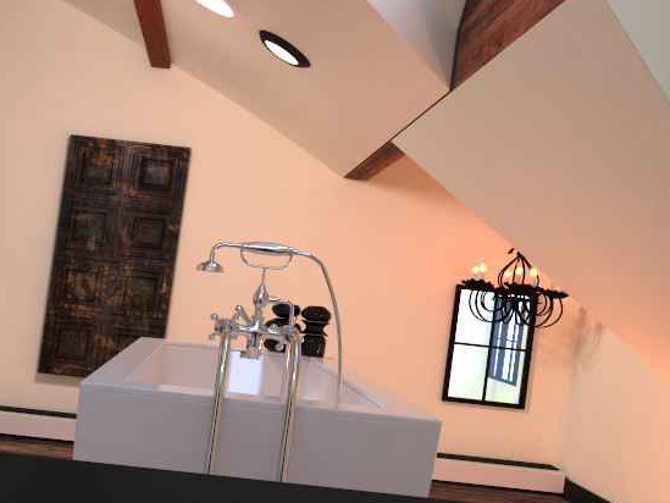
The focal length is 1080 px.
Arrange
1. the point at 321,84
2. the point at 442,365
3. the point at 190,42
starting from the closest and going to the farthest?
the point at 321,84 < the point at 190,42 < the point at 442,365

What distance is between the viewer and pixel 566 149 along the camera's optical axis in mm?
2724

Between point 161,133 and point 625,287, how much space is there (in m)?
3.42

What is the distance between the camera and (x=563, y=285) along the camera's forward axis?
11.1 feet

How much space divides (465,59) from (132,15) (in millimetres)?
2471

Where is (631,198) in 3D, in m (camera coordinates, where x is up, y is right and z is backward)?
(0.12, 0.67, -2.54)

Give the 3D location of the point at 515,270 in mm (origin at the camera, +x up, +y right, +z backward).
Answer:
(-99, 924, -5691)

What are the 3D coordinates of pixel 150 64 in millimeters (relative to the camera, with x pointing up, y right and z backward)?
(1000, -983, -5722)

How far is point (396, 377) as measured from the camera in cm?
589

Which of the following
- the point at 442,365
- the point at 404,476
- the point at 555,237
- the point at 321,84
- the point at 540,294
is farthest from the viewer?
the point at 442,365

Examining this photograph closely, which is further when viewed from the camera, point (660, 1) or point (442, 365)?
point (442, 365)

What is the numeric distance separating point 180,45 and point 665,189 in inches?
132

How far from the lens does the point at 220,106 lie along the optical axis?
230 inches

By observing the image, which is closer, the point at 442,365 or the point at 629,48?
the point at 629,48

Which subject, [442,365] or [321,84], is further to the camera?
[442,365]

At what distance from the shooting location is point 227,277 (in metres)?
5.79

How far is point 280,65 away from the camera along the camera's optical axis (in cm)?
443

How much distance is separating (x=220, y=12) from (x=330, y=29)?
0.76 m

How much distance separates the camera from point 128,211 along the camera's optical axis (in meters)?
5.68

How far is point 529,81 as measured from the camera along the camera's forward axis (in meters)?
2.70

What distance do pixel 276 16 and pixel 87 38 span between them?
2319 mm

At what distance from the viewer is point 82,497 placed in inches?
22.9

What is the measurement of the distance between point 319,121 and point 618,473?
7.00 feet
